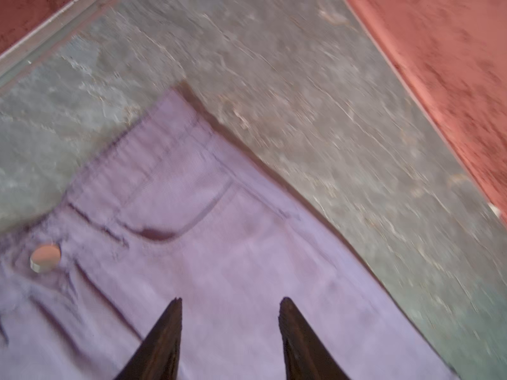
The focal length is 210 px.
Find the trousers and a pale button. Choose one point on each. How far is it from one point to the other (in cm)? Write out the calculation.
Trousers: at (225, 250), depth ≈ 21.3 cm
Pale button: at (45, 257), depth ≈ 17.4 cm
Difference in the image plane ≈ 14.6 cm
Depth difference = 21.3 − 17.4 = 3.9 cm
Total distance = √(difference in the image plane² + depth difference²) = √(14.6² + 3.9²) = 15.1 cm
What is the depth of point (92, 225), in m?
0.184
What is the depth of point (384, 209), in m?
0.270
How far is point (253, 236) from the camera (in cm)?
22.2
